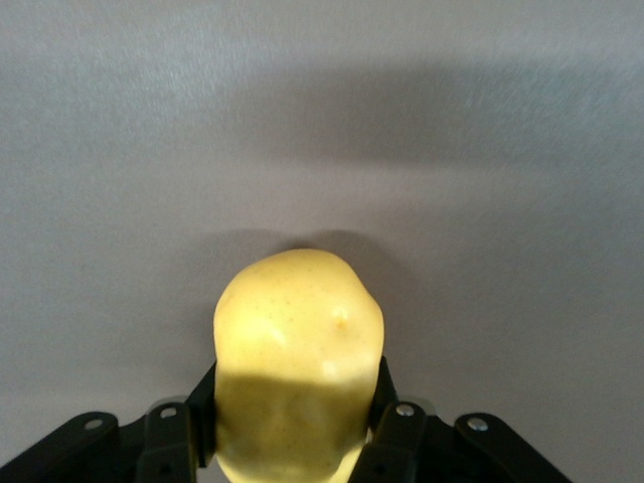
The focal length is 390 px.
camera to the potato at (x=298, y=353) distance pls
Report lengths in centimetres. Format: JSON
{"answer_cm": 11.6}

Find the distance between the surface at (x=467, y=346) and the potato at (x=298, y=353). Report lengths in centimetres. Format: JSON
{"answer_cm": 8.8}

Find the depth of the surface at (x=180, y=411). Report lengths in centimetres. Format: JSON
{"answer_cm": 11.8}

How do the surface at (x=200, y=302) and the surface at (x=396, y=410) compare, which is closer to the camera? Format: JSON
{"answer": "surface at (x=396, y=410)"}

